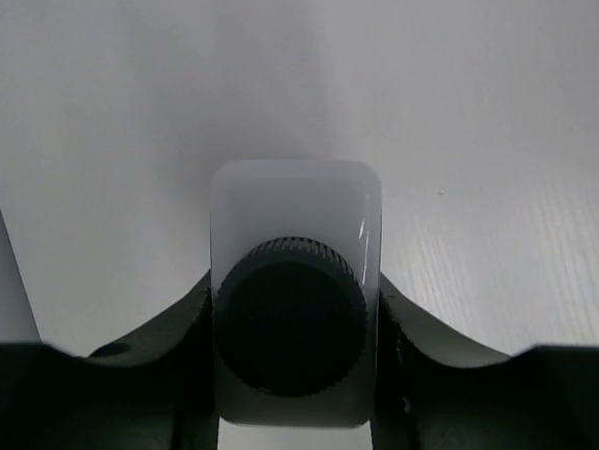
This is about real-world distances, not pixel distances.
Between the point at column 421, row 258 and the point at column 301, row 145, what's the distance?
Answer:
0.10 meters
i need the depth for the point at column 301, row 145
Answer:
0.25 meters
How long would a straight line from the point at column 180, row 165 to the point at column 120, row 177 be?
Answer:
0.04 meters
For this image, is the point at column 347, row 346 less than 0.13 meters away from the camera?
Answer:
Yes
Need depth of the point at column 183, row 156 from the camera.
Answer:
0.26 meters
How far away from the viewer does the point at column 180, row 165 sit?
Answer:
0.26 meters
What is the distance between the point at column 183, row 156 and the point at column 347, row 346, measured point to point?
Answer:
0.21 meters
